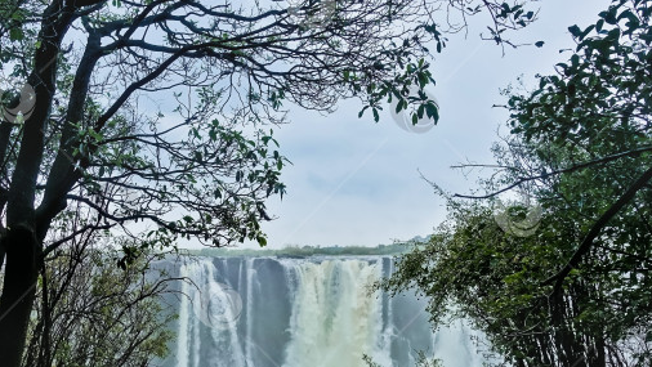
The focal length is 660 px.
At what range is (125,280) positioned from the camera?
6.47 m

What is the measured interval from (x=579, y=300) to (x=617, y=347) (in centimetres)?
85

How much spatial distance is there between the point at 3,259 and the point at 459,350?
16.6 m

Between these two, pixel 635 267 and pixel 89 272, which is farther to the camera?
pixel 89 272

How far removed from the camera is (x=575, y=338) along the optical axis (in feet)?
18.9

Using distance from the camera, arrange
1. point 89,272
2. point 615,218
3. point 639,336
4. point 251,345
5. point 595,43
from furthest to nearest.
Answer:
point 251,345 > point 89,272 > point 639,336 > point 615,218 > point 595,43

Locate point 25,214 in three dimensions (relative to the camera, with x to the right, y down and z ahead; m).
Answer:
(-2.06, 0.21, 4.43)

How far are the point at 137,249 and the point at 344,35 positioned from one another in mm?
2195

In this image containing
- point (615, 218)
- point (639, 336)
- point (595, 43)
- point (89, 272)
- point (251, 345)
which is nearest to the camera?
point (595, 43)

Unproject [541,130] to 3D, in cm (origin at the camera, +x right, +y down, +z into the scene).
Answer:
(115, -28, 365)

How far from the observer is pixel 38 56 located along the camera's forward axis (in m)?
4.55

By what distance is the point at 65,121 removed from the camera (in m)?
4.26

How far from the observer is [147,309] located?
6822 mm

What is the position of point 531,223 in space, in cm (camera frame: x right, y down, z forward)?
(143, 28, 471)

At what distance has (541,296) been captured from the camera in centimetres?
412

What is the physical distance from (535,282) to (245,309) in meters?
15.4

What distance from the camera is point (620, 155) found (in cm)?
260

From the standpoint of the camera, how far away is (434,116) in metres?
3.70

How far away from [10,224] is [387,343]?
15918mm

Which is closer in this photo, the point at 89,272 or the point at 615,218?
the point at 615,218

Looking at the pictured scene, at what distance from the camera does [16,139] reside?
4.54m

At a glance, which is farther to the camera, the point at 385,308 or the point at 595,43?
the point at 385,308

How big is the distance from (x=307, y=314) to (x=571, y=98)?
16546mm
